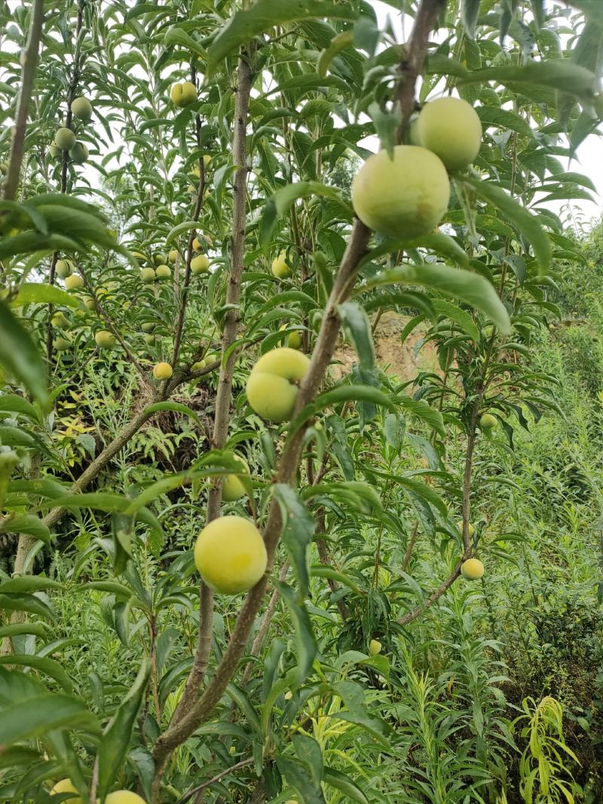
Tell me the distance from the viewpoint to the small unripe plum at <401, 192>. Spell it out.
thirty-eight centimetres

please estimate depth for point <445, 132>
Spell it out.
forty centimetres

For the log: distance between the green leaf at <448, 287> and the small unripe plum at <401, 192>? Spell it out.
six centimetres

